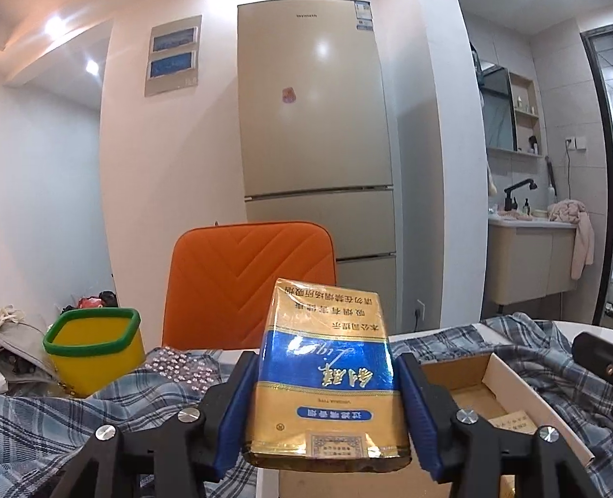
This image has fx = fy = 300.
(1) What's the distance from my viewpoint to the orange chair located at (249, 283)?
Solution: Roughly 51.6 centimeters.
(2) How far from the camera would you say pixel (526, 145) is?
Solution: Roughly 153.5 centimeters.
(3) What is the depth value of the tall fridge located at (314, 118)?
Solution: Roughly 97.5 centimeters.
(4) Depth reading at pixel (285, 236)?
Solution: Roughly 50.3 centimeters.
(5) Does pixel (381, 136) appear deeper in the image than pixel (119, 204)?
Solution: Nope.
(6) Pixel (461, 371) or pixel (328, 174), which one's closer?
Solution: Pixel (461, 371).
